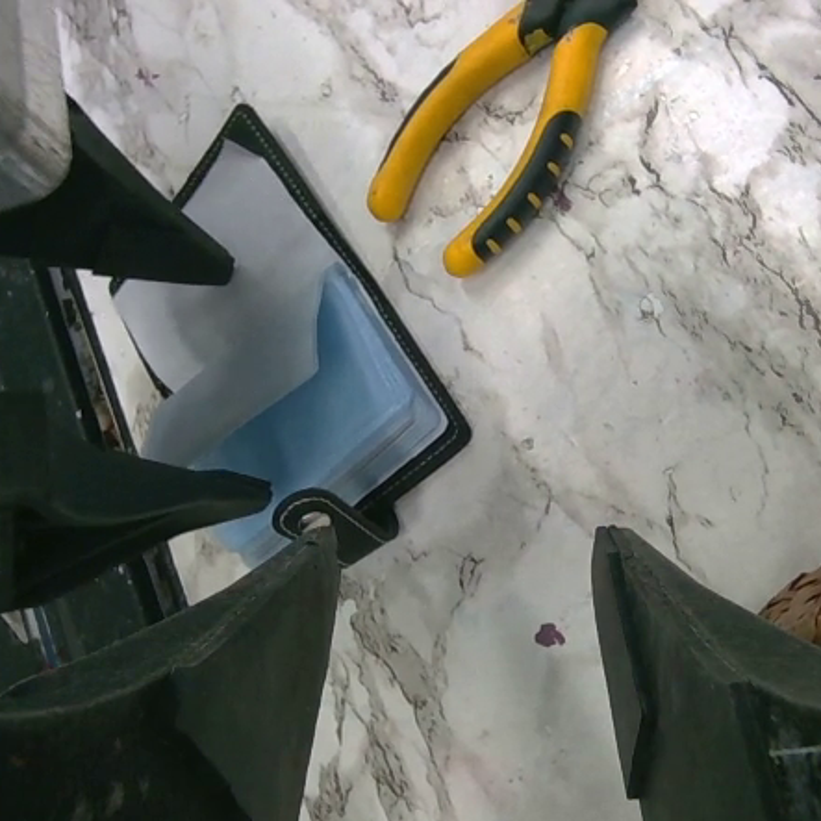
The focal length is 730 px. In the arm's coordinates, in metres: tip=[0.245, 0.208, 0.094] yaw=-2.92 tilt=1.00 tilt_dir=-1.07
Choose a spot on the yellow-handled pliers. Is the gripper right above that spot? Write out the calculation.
Yellow-handled pliers: at (517, 47)
Going straight down, the gripper lands at: (587, 530)
Gap right in the image ≈ -0.013 m
Gap up in the image ≈ 0.152 m
Image right, in the arm's axes = (cos(yaw), sin(yaw)) = (cos(-2.92), sin(-2.92)) = (-0.976, -0.220)
Image up, in the arm's axes = (-sin(yaw), cos(yaw)) = (0.220, -0.976)
Move = gap right × image right + gap up × image up = -0.013 × (-0.976, -0.220) + 0.152 × (0.220, -0.976) = (0.046, -0.145) m
New position = tip + move = (0.245, 0.208) + (0.046, -0.145) = (0.291, 0.063) m
Length of the move = √(0.046² + (-0.145)²) = 0.152 m
Lined up (within 0.02 m)? 0.152 ≥ 0.02, so no
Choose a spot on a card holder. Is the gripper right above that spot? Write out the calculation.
Card holder: at (366, 527)
Going straight down, the gripper lands at: (587, 530)
Gap right in the image ≈ -0.067 m
Gap up in the image ≈ 0.002 m
Image right, in the arm's axes = (cos(yaw), sin(yaw)) = (cos(-2.92), sin(-2.92)) = (-0.976, -0.220)
Image up, in the arm's axes = (-sin(yaw), cos(yaw)) = (0.220, -0.976)
Move = gap right × image right + gap up × image up = -0.067 × (-0.976, -0.220) + 0.002 × (0.220, -0.976) = (0.066, 0.013) m
New position = tip + move = (0.245, 0.208) + (0.066, 0.013) = (0.311, 0.221) m
Length of the move = √(0.066² + 0.013²) = 0.067 m
Lined up (within 0.02 m)? 0.067 ≥ 0.02, so no
